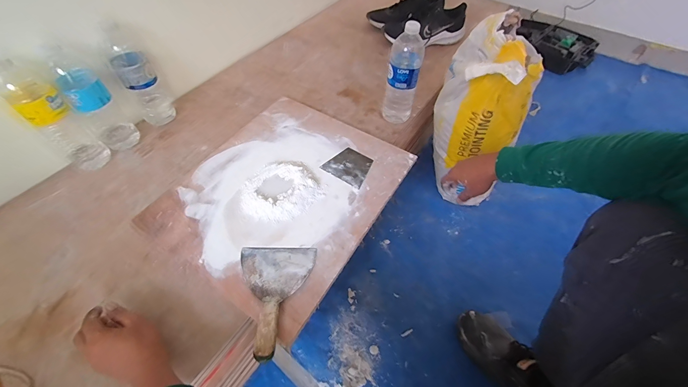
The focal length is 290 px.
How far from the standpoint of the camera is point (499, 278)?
31.41 inches

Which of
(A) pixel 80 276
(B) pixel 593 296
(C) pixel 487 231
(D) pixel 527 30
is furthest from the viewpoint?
(D) pixel 527 30

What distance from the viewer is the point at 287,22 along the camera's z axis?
3.186 feet

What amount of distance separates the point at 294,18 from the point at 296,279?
865mm

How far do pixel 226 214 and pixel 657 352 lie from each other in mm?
672

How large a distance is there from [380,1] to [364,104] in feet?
2.308

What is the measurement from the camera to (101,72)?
655 millimetres

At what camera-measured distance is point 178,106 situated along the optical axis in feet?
2.712

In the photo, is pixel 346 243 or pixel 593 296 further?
pixel 346 243

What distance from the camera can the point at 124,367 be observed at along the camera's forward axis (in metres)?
0.409

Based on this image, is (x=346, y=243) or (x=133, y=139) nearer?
(x=346, y=243)

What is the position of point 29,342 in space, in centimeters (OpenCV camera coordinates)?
(-51.0, 24.2, 47.6)

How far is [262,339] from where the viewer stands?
0.462 m

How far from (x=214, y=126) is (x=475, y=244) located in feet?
2.626

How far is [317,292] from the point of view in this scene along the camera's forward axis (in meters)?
0.525

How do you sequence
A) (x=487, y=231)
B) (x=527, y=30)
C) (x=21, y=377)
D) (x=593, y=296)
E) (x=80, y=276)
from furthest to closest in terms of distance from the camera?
(x=527, y=30) → (x=487, y=231) → (x=80, y=276) → (x=21, y=377) → (x=593, y=296)

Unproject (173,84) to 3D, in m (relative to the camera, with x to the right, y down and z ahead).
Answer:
(-0.476, -0.305, 0.820)

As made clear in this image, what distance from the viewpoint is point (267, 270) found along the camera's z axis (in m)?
0.542

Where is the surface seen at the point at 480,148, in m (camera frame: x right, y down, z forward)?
(0.348, -0.115, 0.747)

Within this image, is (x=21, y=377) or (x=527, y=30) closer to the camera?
(x=21, y=377)

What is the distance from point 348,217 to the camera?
612mm

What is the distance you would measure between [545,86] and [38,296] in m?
1.655

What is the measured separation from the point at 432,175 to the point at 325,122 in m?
0.411
